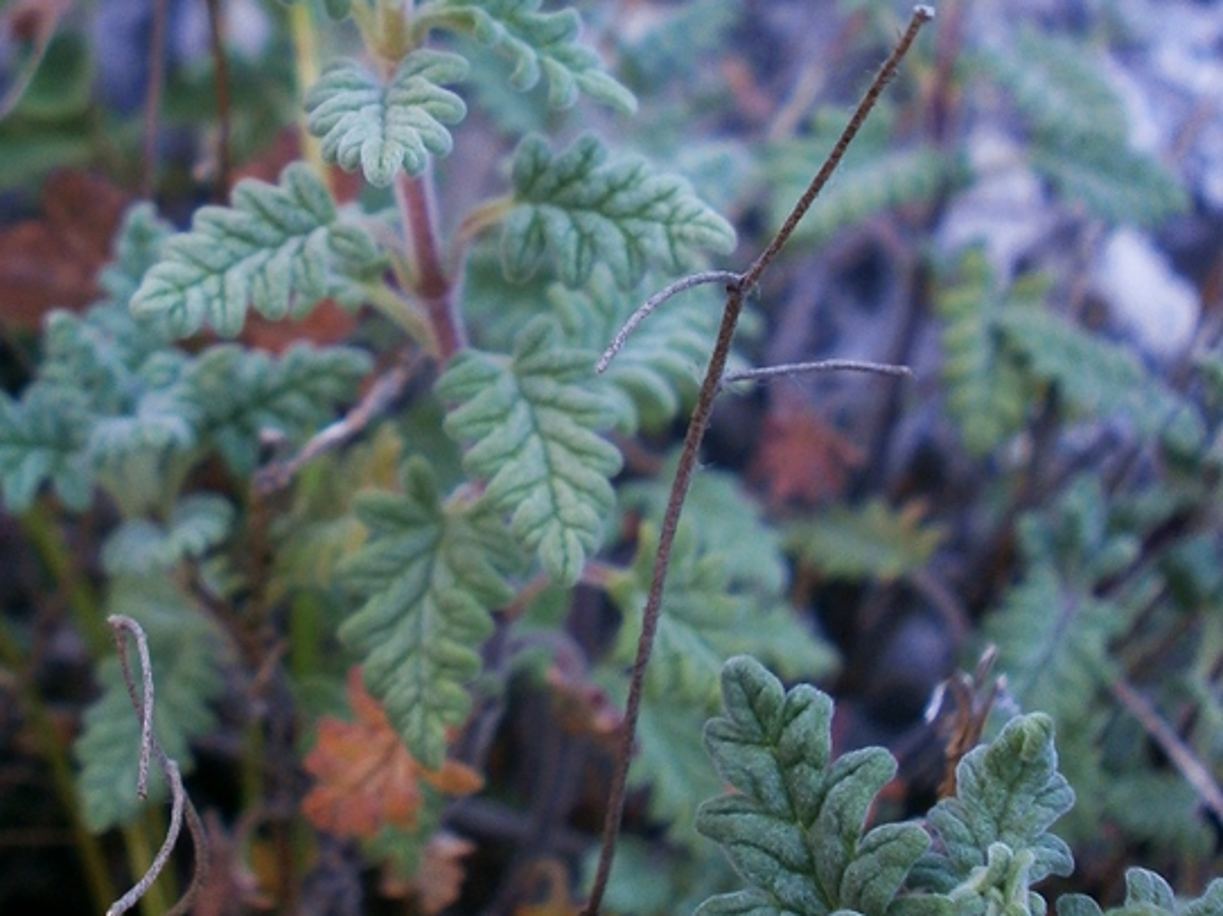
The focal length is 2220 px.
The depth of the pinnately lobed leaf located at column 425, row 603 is 0.149 metres.
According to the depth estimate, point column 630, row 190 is 0.147 metres from the camera.
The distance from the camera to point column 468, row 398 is 0.151 metres.
